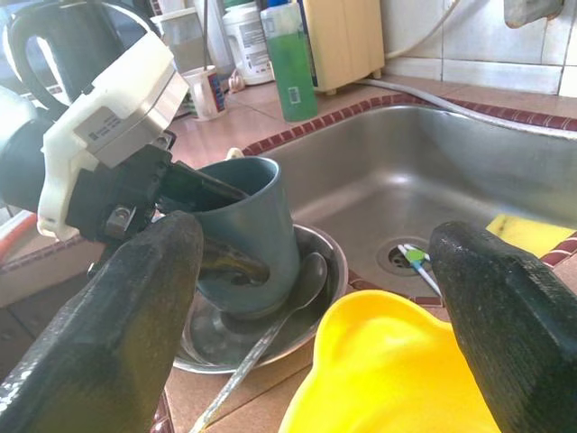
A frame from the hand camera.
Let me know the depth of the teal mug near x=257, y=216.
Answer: 22.0 centimeters from the camera.
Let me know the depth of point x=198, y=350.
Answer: 24.6 centimeters from the camera.
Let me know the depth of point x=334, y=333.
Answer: 15.6 centimeters from the camera.
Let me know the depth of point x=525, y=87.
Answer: 49.7 centimeters from the camera.
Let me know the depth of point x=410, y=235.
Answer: 54.9 centimeters from the camera.
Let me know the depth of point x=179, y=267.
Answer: 8.2 centimeters from the camera.
